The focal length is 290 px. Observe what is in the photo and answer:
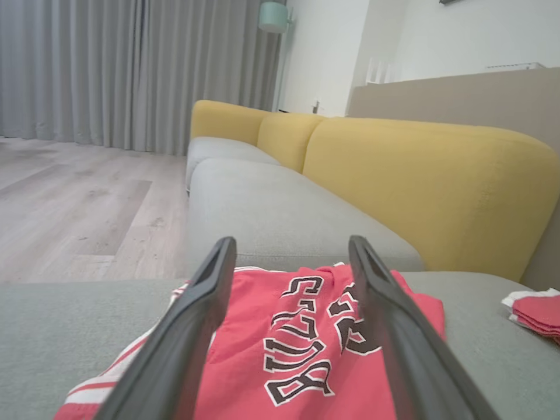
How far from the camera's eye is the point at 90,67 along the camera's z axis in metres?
2.935

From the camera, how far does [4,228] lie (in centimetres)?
113.7

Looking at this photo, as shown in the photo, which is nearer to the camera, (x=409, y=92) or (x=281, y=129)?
(x=409, y=92)

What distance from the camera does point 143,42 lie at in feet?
9.870

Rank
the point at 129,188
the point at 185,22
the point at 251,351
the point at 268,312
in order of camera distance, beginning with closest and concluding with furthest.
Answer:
the point at 251,351 → the point at 268,312 → the point at 129,188 → the point at 185,22

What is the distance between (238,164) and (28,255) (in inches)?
33.48

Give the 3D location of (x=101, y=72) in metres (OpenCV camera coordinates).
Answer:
(-1.818, -1.404, 2.974)

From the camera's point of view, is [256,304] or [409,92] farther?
[409,92]

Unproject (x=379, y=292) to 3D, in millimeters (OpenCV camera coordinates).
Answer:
(28, 23, 78)

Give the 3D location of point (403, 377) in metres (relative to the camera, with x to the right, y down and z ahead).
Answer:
(0.028, 0.038, 0.061)

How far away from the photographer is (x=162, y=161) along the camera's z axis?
2.906m

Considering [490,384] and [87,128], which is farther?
[87,128]

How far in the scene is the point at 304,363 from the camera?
0.229 metres

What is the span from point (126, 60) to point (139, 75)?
17.5cm

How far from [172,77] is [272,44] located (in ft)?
3.928

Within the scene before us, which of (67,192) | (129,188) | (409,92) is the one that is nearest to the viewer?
(409,92)

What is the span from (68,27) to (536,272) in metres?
3.954

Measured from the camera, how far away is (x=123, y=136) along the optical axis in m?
3.199

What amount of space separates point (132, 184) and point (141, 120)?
1.527 metres

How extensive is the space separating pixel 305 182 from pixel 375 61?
1123 millimetres

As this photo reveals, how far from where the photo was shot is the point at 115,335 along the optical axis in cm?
25.3

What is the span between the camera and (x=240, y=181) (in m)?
1.003

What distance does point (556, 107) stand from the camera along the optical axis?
755mm
